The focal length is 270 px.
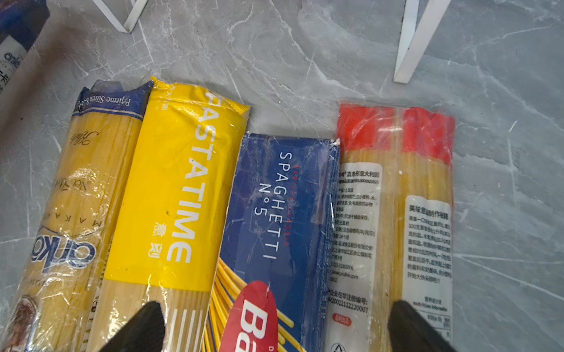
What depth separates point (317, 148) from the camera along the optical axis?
193 mm

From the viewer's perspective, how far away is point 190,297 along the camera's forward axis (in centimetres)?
18.4

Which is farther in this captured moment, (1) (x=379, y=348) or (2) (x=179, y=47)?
(2) (x=179, y=47)

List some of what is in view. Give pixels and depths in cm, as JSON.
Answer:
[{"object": "Barilla pack", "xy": [270, 260], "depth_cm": 17.2}]

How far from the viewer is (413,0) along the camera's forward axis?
0.852 feet

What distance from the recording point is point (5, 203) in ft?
0.804

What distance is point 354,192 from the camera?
194 millimetres

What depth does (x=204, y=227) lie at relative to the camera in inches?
7.72

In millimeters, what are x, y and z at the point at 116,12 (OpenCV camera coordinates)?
(-185, -172, 296)

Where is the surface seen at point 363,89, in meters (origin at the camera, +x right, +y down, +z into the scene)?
(0.073, -0.073, 0.241)

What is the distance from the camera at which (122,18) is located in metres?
0.292

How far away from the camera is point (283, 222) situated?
7.02 inches

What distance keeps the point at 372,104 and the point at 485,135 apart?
0.297 ft

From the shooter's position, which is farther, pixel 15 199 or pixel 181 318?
pixel 15 199

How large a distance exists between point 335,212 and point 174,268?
0.113 m

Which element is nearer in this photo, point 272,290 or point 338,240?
point 272,290

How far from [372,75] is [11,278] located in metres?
0.343

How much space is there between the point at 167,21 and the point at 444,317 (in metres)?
0.339
